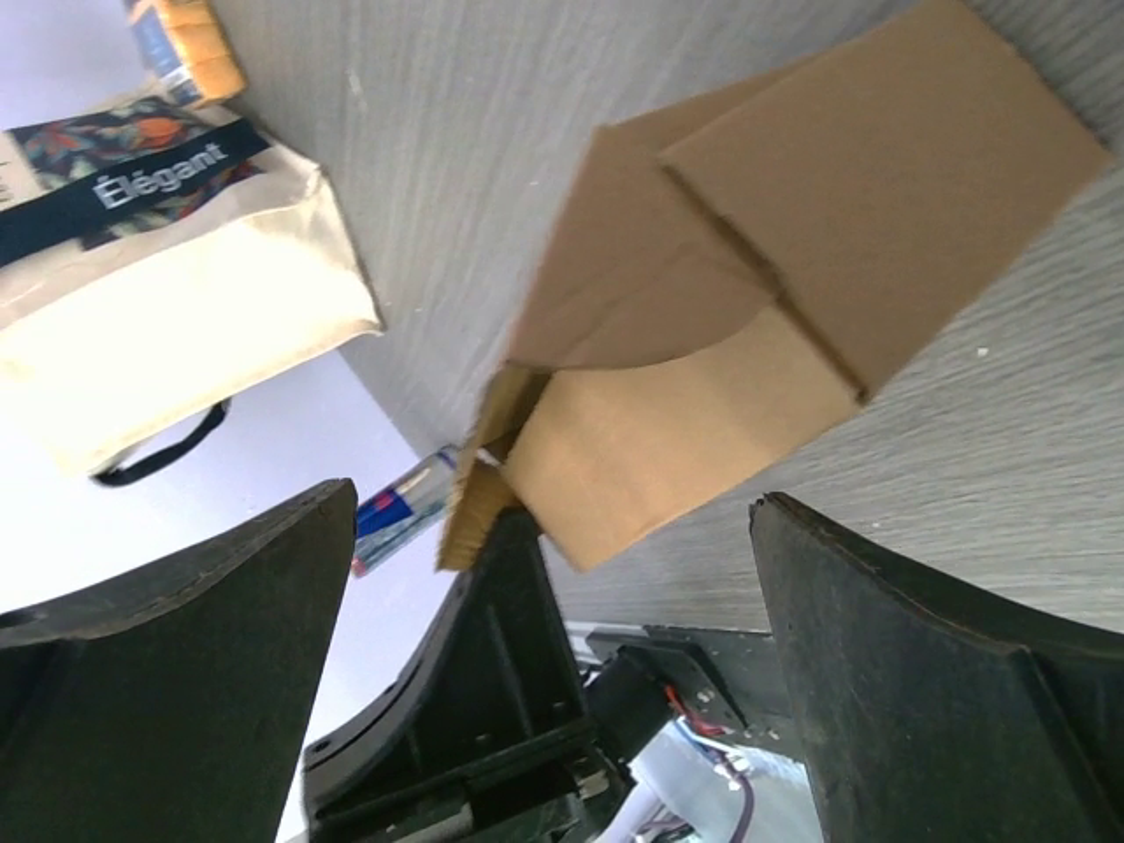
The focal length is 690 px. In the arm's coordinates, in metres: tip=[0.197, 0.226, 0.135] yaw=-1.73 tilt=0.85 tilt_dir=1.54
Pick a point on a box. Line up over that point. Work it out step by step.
Box: at (770, 237)
Going straight down, the gripper lands at: (671, 411)
Gap right in the picture ~ 0.009 m
Gap up in the picture ~ 0.057 m
Picture right, in the arm's axes = (cos(yaw), sin(yaw)) = (cos(-1.73), sin(-1.73)) = (-0.159, -0.987)
Picture up, in the arm's axes = (-sin(yaw), cos(yaw)) = (0.987, -0.159)
Move = gap right * picture right + gap up * picture up = 0.009 * (-0.159, -0.987) + 0.057 * (0.987, -0.159) = (0.055, -0.018) m
New position = tip + move = (0.197, 0.226) + (0.055, -0.018) = (0.252, 0.208) m
Distance to move = sqrt(0.055**2 + (-0.018)**2) = 0.058 m
Lined up before the move (within 0.02 m)? 0.058 >= 0.02, so no
